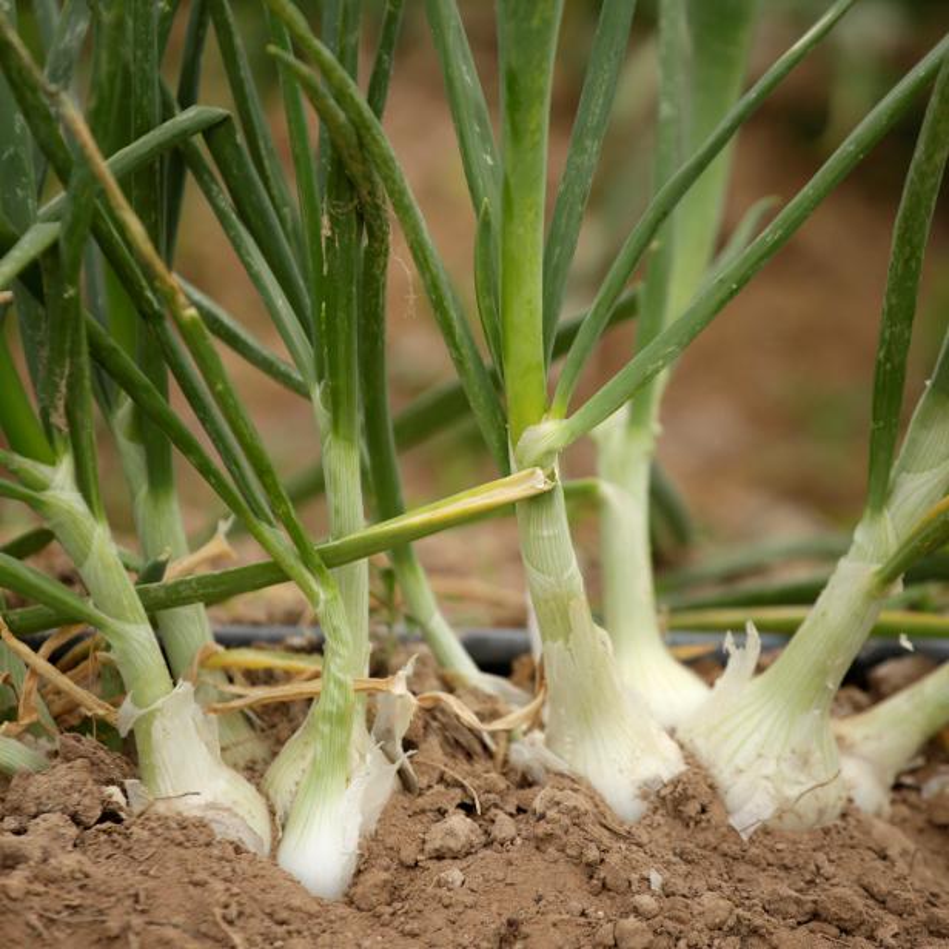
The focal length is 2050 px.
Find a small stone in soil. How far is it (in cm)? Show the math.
Position in the image: (453, 838)
Edges: (424, 848), (481, 831)
Size in the image = √((481 − 424)² + (848 − 831)²) = 59 px
Actual size ≈ 2.1 cm
Distance from the camera = focal length × actual size / size in the image = 2050 × 2.1 / 59 = 73.0 cm
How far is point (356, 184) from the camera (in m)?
0.69
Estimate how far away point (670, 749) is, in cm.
77.9
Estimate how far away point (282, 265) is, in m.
0.75
